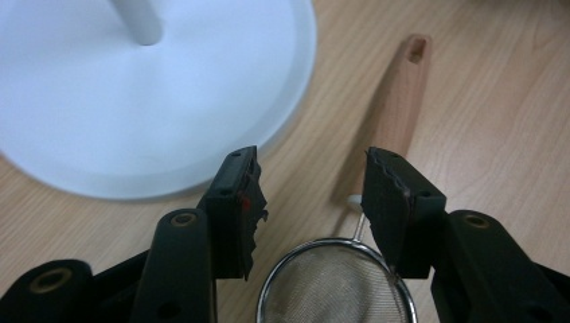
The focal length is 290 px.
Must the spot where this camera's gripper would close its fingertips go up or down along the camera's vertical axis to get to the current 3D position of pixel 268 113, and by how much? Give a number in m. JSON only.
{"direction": "up", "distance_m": 0.035}

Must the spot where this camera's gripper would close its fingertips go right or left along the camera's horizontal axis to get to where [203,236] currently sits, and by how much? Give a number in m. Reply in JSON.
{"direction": "left", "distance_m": 0.028}

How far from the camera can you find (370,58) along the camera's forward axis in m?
0.191

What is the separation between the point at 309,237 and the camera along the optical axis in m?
0.160

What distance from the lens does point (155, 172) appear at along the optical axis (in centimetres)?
15.8

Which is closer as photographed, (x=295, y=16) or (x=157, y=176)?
(x=157, y=176)

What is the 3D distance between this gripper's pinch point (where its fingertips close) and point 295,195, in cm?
5.4

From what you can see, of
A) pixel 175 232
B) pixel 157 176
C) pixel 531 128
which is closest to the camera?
pixel 175 232

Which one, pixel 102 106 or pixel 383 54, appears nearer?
pixel 102 106

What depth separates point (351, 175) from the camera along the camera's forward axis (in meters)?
0.170

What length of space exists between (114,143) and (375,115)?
0.149m

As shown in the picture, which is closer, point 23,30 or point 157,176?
point 157,176

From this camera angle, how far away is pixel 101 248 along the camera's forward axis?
0.512 ft

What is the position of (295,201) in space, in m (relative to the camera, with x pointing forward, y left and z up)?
(0.165, -0.006, -0.022)

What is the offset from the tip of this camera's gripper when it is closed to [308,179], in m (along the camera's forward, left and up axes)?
(0.055, -0.004, -0.003)

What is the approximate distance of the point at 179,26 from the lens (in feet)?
0.605

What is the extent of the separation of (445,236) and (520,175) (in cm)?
14.2

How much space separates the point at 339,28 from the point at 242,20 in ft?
0.213

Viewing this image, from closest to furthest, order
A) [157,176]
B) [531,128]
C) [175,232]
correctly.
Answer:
[175,232] < [157,176] < [531,128]

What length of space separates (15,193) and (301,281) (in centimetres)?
16.6

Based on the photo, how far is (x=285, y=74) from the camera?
17.5 cm

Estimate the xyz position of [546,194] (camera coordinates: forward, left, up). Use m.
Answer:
(0.168, -0.151, -0.019)

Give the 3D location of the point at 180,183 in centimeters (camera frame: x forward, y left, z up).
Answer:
(15.5, 5.6, -1.2)

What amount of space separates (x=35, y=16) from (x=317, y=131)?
19.1 centimetres

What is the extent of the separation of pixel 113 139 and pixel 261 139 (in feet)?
0.273

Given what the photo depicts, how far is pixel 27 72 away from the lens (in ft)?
0.566

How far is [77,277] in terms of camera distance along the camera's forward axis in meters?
0.054
